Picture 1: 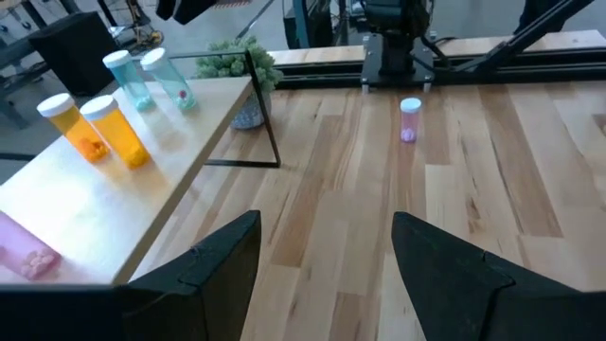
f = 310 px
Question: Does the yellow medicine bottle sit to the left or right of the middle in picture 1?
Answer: Left.

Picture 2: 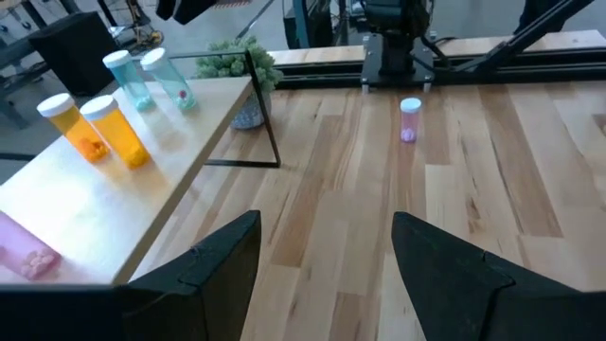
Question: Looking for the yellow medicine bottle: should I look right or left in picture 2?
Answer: Left.

